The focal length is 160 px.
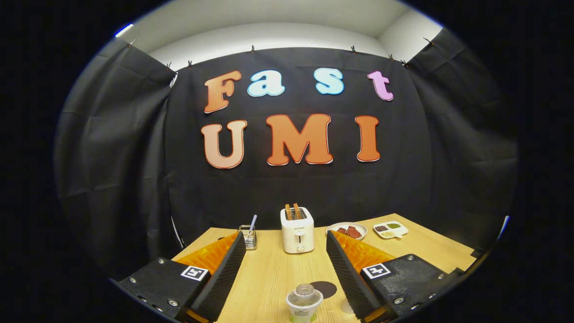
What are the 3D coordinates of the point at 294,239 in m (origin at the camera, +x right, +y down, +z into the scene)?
(0.025, 0.307, 0.497)

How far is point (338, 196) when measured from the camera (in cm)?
81.8

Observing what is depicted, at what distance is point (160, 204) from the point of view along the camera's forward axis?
2.321 ft

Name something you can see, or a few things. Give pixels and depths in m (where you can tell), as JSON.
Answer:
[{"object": "wooden table", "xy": [272, 278], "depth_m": 0.361}, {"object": "white toaster", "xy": [297, 231], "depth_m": 0.493}, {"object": "white divided dish", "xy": [390, 229], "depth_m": 0.569}, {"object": "small white bottle", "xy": [304, 304]}, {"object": "dark round coaster", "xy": [325, 289]}, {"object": "small metal holder", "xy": [248, 237], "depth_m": 0.556}]

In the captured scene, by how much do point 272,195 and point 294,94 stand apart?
661 millimetres

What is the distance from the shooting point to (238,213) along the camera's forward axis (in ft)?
2.720

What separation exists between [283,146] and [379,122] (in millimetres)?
617

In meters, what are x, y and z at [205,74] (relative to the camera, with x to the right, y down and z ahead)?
(-0.575, -0.718, 0.880)

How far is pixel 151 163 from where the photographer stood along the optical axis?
718 millimetres

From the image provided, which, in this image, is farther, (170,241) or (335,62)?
(335,62)

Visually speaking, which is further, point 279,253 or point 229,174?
point 229,174

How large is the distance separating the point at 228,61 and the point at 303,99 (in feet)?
2.157

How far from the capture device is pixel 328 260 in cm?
44.6

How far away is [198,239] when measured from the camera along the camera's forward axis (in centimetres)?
59.7

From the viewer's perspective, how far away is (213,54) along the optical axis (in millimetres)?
955

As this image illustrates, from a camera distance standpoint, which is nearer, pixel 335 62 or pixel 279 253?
pixel 279 253

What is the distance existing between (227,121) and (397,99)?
1.153m

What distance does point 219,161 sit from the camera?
0.837 m
